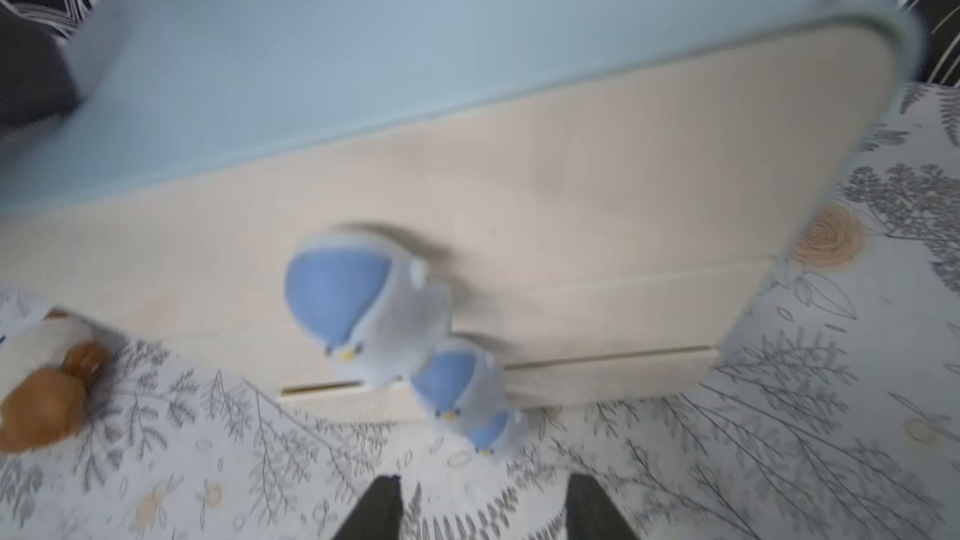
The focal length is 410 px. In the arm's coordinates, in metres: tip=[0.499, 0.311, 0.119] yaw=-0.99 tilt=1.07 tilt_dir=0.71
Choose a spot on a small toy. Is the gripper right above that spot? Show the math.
Small toy: at (35, 387)
Where the gripper would land: (533, 525)
Offset right in the image ≈ -0.295 m
Offset up in the image ≈ 0.064 m
Image right, in the arm's axes = (cos(yaw), sin(yaw)) = (cos(-0.99), sin(-0.99)) = (0.549, -0.836)
Image up, in the arm's axes = (-sin(yaw), cos(yaw)) = (0.836, 0.549)
Move = offset right · image right + offset up · image up = -0.295 · (0.549, -0.836) + 0.064 · (0.836, 0.549) = (-0.108, 0.282) m
Target = tip + move = (0.499, 0.311) + (-0.108, 0.282) = (0.391, 0.593) m
Distance to move = √((-0.108)² + 0.282²) = 0.302 m
Lined up (within 0.02 m)? 0.302 ≥ 0.02, so no
